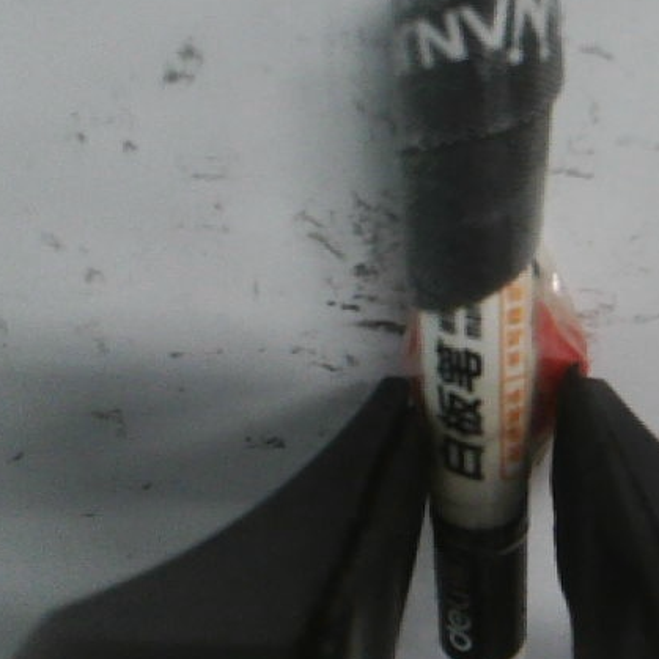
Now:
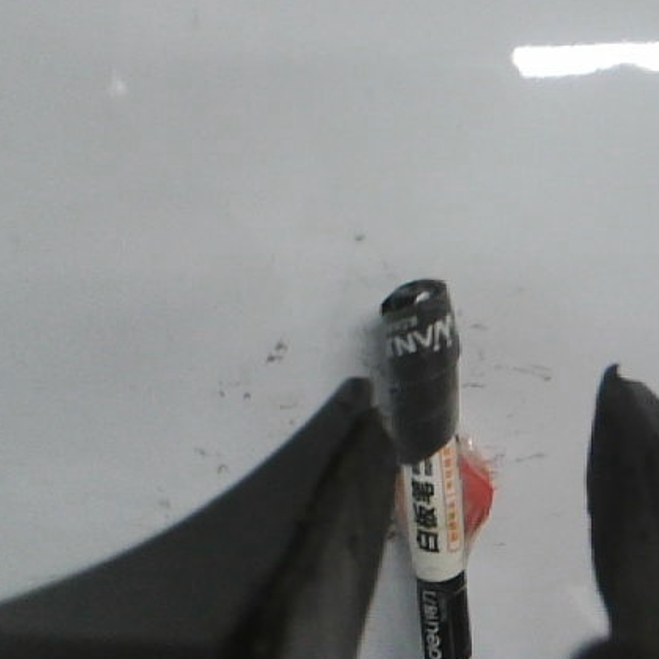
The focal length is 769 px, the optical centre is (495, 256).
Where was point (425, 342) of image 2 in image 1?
[489, 38]
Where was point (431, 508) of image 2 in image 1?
[474, 400]
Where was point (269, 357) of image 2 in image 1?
[169, 74]
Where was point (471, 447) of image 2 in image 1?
[556, 288]
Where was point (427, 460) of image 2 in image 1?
[472, 307]
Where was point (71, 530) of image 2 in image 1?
out of view
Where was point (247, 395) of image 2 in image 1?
[130, 145]
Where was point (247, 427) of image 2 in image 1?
[136, 209]
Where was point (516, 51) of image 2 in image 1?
out of view
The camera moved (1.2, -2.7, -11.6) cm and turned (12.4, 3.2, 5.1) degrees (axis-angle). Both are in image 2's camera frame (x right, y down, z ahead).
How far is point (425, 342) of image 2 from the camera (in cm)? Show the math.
In image 1: (489, 38)
Lens distortion: small
Without the rotation = (489, 38) rotated by (-12.4, -3.2, -5.1) degrees = (435, 213)
Parallax in y = 213 - 342 = -129 px
Pixels from centre = 213 - 256 = -43 px
Depth = (focal length * move down - pixels from centre * move ahead) / parallax = (769 * (-2.7) - (-43) * (-11.6)) / (-129) = (-2076.3 - 498.8) / (-129) = -2575.1 / (-129) = 20.0 cm
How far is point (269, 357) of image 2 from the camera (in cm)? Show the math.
In image 1: (169, 74)
Lens distortion: small
Without the rotation = (169, 74) rotated by (-12.4, -3.2, -5.1) degrees = (118, 273)
Parallax in x = 118 - 269 = -151 px
Pixels from centre = 118 - 495 = -377 px
Depth = (focal length * move right - pixels from centre * move ahead) / parallax = (769 * 1.2 - (-377) * (-11.6)) / (-151) = (922.8 - 4373.2) / (-151) = -3450.4 / (-151) = 22.9 cm
